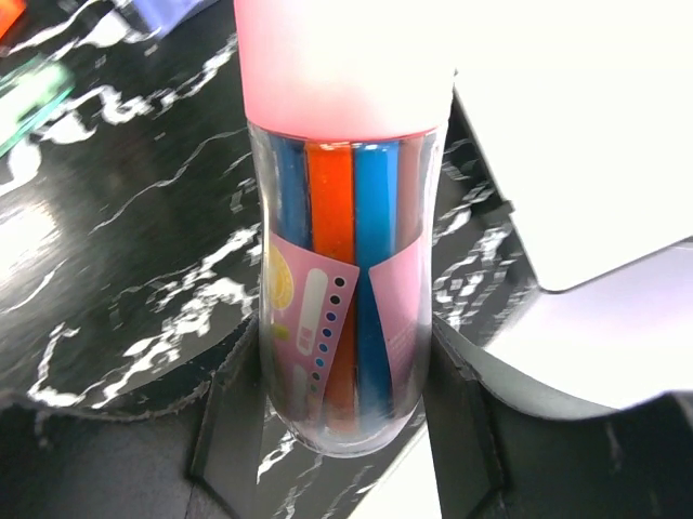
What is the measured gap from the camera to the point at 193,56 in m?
0.269

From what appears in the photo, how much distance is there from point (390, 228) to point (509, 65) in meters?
0.327

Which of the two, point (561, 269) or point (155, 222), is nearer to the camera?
point (155, 222)

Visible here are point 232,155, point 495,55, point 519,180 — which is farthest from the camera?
point 519,180

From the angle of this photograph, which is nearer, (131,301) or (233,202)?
(131,301)

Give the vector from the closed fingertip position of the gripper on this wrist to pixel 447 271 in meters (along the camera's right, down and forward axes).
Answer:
(0.099, -0.012, 0.278)

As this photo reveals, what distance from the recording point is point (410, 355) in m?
0.112

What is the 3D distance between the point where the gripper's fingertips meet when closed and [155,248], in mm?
180

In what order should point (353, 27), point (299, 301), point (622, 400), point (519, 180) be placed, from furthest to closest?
point (622, 400)
point (519, 180)
point (299, 301)
point (353, 27)

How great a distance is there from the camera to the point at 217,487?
0.084 metres

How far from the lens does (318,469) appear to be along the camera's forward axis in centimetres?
37.7

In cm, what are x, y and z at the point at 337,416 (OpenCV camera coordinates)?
(-0.4, 4.0, 11.1)

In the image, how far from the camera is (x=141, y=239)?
0.883 ft

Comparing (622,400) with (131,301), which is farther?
(622,400)

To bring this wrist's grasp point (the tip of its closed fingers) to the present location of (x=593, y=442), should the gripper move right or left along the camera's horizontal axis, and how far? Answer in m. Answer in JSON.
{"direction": "right", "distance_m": 0.028}

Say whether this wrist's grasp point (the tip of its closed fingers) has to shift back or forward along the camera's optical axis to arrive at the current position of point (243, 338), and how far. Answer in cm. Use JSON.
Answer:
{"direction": "back", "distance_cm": 3.5}

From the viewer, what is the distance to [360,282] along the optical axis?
93 millimetres

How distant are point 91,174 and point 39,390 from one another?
5.26 inches

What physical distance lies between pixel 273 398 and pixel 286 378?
0.052 ft

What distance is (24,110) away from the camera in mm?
219

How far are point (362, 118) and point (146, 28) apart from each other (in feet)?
0.805

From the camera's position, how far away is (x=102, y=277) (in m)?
0.261

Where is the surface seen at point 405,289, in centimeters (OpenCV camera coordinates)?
(1.3, 0.6, 9.9)

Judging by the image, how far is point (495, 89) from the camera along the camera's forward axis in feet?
1.171

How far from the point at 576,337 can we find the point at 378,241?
528mm

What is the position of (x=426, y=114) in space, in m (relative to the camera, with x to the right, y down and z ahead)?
(0.014, -0.028, 0.080)

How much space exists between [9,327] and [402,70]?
27.1 cm
